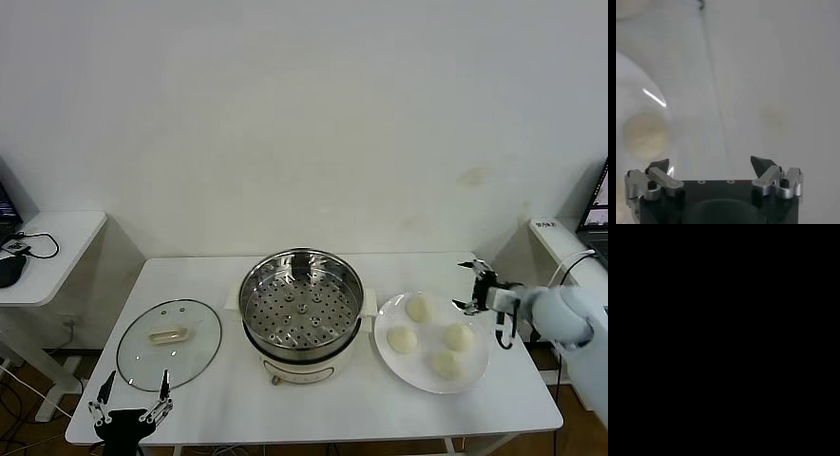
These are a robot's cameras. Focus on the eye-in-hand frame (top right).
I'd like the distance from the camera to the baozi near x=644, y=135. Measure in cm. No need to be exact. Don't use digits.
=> Thirty-five centimetres
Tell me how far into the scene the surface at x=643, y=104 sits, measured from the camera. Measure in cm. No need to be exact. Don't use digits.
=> Thirty-five centimetres
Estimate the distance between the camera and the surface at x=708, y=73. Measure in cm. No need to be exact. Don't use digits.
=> Fifty-five centimetres
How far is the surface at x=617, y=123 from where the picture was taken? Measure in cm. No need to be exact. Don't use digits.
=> Thirty-one centimetres
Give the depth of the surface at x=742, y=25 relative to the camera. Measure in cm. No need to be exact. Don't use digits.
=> Fifty-three centimetres
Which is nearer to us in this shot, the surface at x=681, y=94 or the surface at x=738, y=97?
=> The surface at x=681, y=94
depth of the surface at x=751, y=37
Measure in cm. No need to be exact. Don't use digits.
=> Fifty-two centimetres
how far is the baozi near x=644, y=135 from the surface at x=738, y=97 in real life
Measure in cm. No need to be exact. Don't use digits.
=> Twenty-seven centimetres
